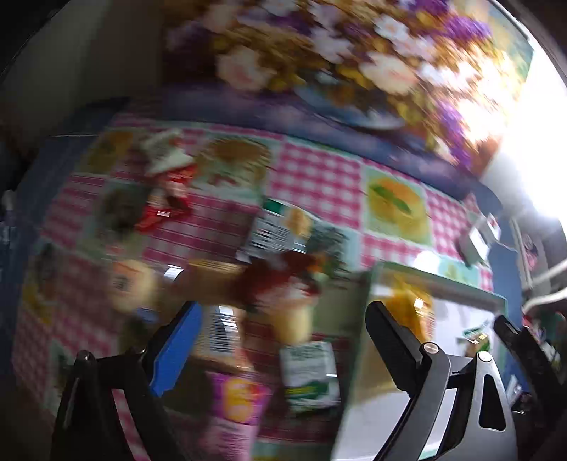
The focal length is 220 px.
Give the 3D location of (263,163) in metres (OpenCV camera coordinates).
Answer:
(-0.026, -0.107, 0.279)

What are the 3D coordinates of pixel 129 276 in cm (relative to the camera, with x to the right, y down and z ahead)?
(-13.6, 2.9, 15.7)

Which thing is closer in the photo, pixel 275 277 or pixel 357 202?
pixel 275 277

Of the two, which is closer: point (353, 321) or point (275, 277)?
point (275, 277)

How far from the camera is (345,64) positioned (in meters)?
0.207

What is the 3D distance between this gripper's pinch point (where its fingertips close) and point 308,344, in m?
0.072

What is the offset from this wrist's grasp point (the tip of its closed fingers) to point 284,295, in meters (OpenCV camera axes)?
(0.002, 0.009, 0.048)

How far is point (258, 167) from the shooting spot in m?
0.275

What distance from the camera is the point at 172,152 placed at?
9.74 inches

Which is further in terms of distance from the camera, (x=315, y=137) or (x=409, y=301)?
(x=315, y=137)

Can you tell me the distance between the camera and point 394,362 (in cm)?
7.3

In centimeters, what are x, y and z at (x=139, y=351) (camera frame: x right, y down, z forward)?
(-5.6, 4.2, 6.3)

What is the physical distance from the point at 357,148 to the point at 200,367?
1.161 ft

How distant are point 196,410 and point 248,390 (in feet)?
0.226

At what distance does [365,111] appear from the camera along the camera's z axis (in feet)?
0.833

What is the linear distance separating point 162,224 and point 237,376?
0.603 feet

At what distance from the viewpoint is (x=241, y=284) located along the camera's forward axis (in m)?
0.157

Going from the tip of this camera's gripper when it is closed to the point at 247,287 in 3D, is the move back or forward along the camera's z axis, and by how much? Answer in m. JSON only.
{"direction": "forward", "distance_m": 0.020}

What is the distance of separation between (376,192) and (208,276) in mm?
247

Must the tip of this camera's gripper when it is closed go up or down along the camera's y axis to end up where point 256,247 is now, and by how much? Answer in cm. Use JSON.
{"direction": "up", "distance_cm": 3.1}

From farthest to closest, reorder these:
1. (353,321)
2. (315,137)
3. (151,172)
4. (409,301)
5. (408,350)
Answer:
(315,137), (151,172), (353,321), (409,301), (408,350)

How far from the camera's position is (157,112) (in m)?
0.317

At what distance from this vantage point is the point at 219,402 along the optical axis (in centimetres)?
13.6

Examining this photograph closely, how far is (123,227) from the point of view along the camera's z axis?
21.9cm

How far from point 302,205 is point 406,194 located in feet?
0.582

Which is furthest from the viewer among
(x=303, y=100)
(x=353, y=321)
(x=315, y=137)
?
(x=315, y=137)

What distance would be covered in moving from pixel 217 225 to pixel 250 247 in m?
0.059
